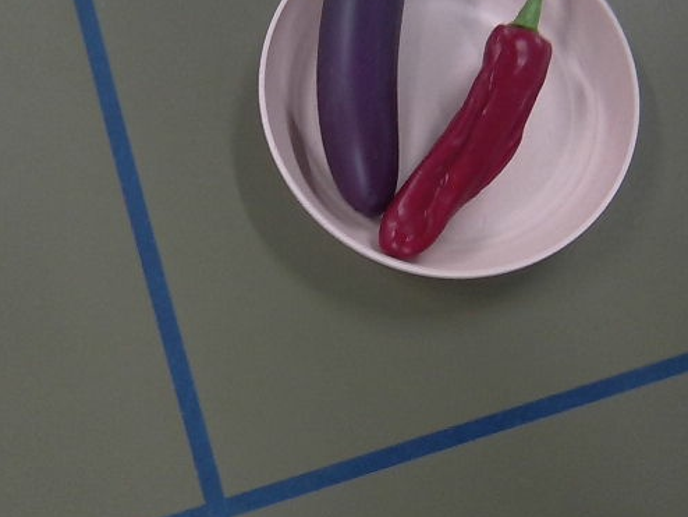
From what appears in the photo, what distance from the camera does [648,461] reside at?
13.41 inches

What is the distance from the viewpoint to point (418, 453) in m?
0.336

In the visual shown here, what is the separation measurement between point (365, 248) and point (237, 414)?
0.352 ft

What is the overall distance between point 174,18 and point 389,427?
0.250m

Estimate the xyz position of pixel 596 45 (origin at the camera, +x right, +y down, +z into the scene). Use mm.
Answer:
(140, -118, 351)

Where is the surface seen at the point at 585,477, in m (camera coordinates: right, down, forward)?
(0.126, 0.114, 0.339)

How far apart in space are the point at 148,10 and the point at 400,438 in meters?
0.269

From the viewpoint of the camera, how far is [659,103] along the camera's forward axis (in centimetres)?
36.2

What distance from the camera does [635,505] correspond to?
13.31 inches

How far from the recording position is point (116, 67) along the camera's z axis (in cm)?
35.2

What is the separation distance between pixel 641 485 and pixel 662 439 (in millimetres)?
26

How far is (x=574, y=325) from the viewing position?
0.346 m

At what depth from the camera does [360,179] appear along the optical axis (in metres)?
0.329

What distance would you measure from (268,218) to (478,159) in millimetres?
115

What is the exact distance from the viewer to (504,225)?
34.3cm

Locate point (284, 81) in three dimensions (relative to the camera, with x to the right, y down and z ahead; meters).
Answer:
(-0.031, -0.094, 0.339)

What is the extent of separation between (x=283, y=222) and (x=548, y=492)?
197 millimetres

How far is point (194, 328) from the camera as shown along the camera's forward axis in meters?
0.338
